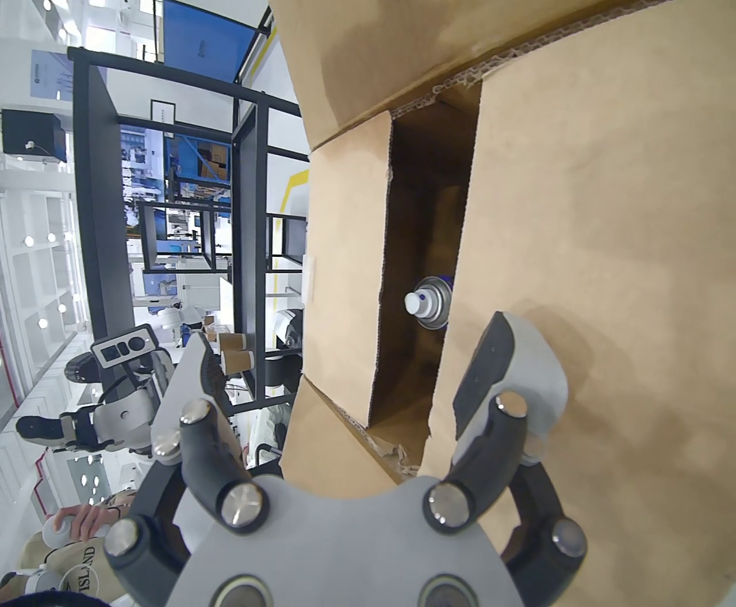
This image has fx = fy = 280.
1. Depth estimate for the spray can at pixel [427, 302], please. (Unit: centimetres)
Approximately 20.5 cm
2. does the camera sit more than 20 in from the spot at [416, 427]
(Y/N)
N
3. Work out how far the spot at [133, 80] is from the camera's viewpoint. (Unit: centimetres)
Approximately 243.1 cm
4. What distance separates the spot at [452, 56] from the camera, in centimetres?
Approximately 11.3 cm
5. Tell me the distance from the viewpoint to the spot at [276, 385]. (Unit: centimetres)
Approximately 156.8 cm
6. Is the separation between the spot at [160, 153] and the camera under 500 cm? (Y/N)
Y
